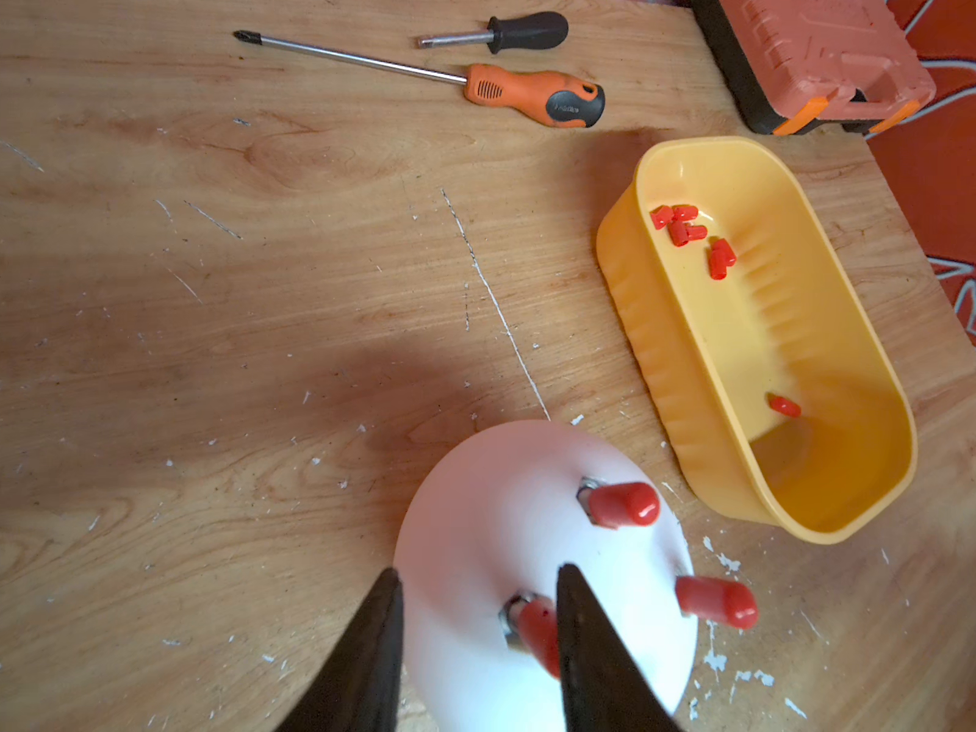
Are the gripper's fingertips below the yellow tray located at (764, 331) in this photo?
yes
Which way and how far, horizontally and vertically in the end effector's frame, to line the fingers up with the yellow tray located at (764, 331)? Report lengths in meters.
right: 0.240, down: 0.051
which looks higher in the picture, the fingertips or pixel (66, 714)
the fingertips
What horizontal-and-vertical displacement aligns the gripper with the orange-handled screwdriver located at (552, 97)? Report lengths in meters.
right: 0.056, up: 0.109
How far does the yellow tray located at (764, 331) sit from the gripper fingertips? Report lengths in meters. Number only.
0.351
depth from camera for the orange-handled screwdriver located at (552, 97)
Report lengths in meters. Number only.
0.304
